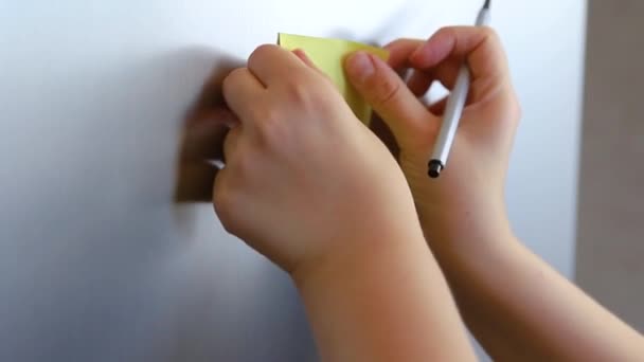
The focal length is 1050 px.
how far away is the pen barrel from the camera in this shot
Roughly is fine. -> 21 inches
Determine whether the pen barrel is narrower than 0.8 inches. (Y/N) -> Y
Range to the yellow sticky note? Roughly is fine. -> 20 inches
